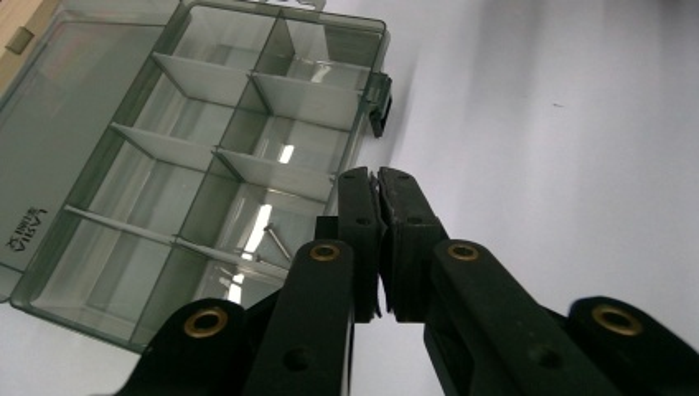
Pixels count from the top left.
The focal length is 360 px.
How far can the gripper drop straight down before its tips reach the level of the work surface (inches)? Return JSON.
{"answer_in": 3.4}
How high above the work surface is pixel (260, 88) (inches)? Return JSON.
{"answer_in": 1.2}
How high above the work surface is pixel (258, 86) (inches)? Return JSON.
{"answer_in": 1.3}
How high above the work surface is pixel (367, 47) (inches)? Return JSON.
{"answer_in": 0.9}
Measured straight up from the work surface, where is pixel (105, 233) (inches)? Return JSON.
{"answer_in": 0.0}
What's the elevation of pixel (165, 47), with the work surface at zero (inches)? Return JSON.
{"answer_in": 1.5}
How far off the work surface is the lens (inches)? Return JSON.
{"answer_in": 7.6}
